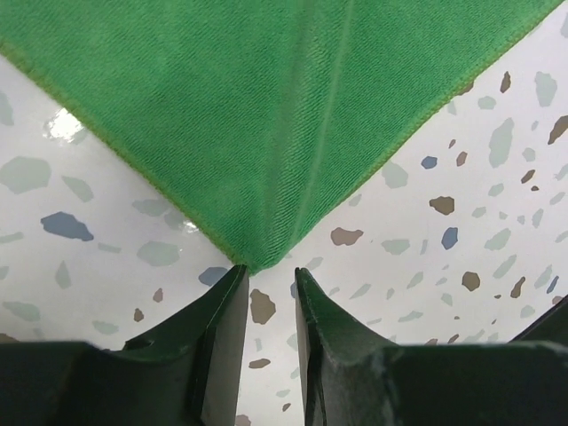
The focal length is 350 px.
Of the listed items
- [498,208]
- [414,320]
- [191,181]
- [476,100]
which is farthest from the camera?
[414,320]

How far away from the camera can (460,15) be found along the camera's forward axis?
15.9 cm

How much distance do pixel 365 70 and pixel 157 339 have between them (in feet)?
0.464

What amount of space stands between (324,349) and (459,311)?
0.223m

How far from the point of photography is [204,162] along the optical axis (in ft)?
0.522

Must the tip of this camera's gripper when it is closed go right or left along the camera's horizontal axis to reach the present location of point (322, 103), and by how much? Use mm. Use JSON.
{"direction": "right", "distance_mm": 23}

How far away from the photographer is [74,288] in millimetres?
171

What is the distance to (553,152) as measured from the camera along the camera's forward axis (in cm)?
20.9

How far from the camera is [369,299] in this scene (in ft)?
0.733

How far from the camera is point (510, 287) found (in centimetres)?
25.3

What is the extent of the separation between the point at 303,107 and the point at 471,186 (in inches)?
4.67

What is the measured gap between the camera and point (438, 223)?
21.1 cm

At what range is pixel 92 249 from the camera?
6.50 inches

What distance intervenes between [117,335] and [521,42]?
0.864 ft

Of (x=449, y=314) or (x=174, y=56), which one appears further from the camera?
(x=449, y=314)

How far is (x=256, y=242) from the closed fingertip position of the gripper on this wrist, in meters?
0.033

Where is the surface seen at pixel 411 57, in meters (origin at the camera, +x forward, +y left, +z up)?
(0.162, -0.057, 0.075)

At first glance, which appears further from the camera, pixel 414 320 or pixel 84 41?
pixel 414 320

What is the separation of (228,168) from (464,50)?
0.420 feet

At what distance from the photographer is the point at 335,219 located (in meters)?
0.191

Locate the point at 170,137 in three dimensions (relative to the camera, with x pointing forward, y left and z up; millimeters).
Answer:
(151, 52, 34)

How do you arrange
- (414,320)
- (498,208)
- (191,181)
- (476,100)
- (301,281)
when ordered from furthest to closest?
(414,320), (498,208), (476,100), (191,181), (301,281)

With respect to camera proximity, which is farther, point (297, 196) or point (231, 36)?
point (297, 196)

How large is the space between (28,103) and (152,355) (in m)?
0.128

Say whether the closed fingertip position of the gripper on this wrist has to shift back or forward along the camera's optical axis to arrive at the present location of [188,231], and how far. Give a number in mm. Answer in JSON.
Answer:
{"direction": "forward", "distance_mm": 25}

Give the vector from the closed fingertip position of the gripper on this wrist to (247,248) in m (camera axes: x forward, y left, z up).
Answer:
(0.032, 0.014, 0.007)

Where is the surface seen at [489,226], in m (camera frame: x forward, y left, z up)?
(0.222, -0.129, -0.007)
